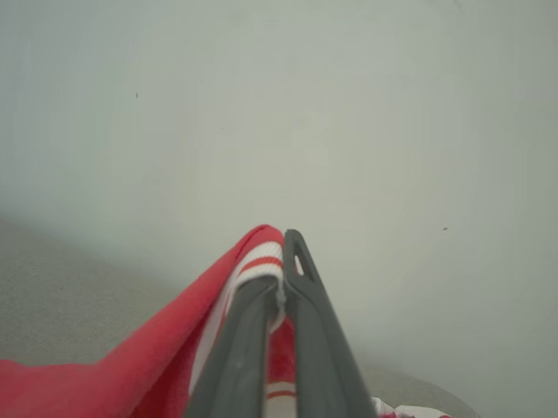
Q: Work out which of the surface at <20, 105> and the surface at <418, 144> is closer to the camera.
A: I'd say the surface at <418, 144>.
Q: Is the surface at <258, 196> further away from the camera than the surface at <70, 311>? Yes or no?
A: yes
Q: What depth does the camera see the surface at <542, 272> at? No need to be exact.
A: Roughly 445 mm from the viewpoint.
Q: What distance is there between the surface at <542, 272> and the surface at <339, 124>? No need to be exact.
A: Approximately 431 mm.
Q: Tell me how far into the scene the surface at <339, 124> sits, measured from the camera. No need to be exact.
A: Around 463 mm.
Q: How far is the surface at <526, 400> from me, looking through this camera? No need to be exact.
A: Roughly 488 mm.
